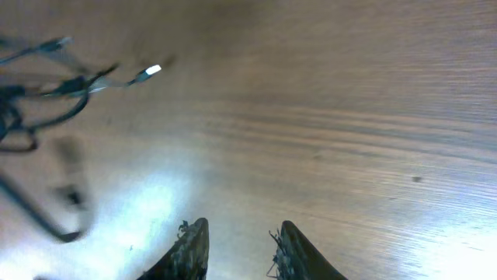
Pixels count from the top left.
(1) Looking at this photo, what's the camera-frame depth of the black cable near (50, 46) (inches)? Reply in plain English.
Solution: Looks like 14.8 inches.
